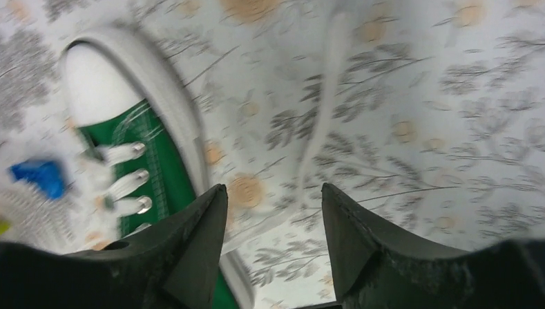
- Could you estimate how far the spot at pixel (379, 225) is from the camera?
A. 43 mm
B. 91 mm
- B.
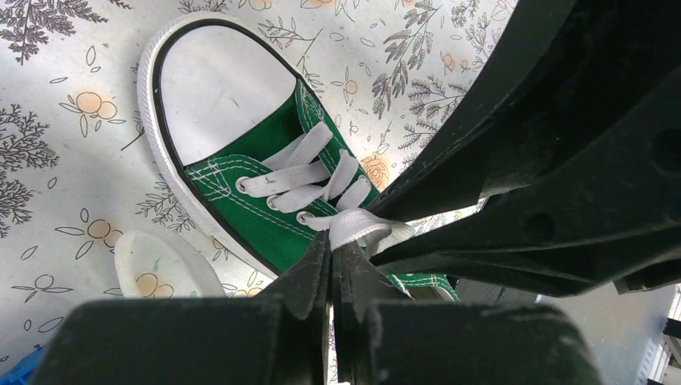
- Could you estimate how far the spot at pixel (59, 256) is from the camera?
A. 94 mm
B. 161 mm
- B.
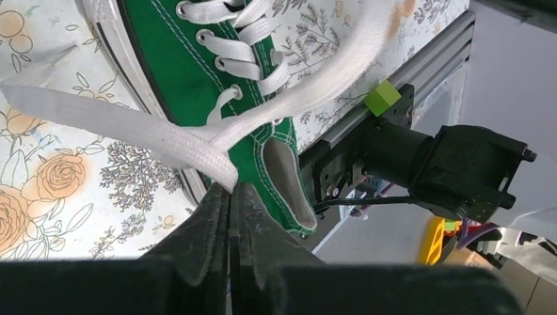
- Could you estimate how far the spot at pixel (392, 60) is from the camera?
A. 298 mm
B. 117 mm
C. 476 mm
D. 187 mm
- C.
